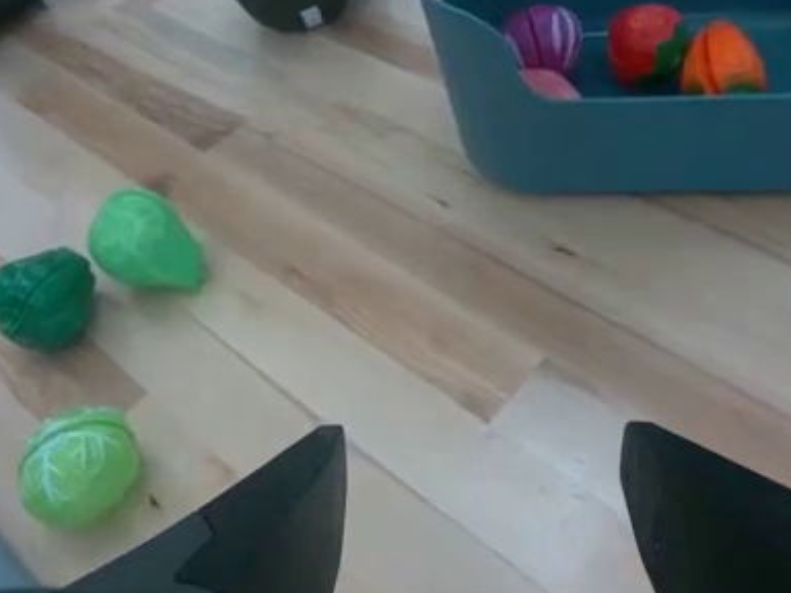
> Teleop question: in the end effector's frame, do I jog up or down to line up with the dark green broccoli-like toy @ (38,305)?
Down
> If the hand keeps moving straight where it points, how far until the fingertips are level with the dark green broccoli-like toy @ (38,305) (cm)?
21.7 centimetres
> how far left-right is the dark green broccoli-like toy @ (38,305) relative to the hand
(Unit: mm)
Left by 202 millimetres
